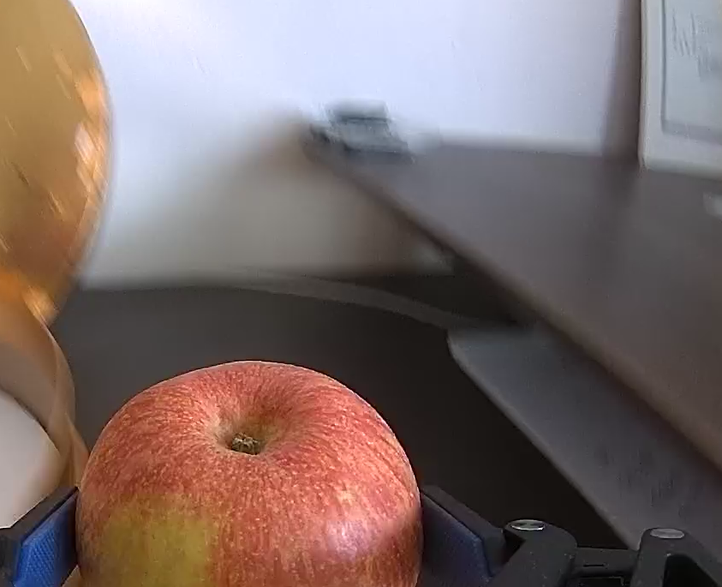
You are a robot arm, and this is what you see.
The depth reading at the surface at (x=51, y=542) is 0.10m.
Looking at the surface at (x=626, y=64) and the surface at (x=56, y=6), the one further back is the surface at (x=626, y=64).
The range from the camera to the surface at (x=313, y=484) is 0.11m.
